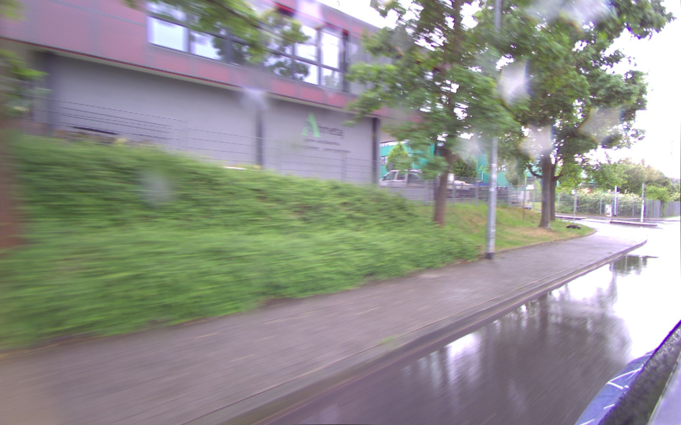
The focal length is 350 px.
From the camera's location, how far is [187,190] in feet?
19.7

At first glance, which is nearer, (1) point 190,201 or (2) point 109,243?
(2) point 109,243

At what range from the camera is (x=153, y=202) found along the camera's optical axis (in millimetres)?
5542

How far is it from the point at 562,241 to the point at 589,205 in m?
32.9

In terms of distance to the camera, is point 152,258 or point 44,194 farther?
point 44,194

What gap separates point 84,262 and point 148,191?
2166 millimetres

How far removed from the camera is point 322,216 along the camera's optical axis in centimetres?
762

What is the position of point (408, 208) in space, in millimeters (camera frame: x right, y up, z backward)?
(2202, 3, -10707)

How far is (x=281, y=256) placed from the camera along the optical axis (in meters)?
5.16

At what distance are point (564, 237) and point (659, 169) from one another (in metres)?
52.2

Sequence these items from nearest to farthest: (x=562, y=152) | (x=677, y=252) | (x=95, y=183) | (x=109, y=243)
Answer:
(x=109, y=243) → (x=95, y=183) → (x=677, y=252) → (x=562, y=152)

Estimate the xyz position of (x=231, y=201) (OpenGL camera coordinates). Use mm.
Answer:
(-1871, 117, -6302)

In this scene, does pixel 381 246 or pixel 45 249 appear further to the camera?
pixel 381 246

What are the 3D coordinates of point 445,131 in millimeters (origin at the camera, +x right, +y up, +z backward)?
(2161, 1456, -6928)

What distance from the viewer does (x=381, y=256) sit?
6.42 meters

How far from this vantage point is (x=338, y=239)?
6.40m

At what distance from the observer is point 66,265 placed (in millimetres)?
3757

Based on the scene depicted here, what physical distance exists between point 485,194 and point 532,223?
5.77 meters

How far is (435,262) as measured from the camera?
7.52 meters

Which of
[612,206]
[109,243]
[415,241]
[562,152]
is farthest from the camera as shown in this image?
[612,206]

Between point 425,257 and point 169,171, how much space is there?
204 inches

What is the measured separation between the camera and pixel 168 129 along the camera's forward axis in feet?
34.9

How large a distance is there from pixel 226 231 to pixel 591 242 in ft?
43.7
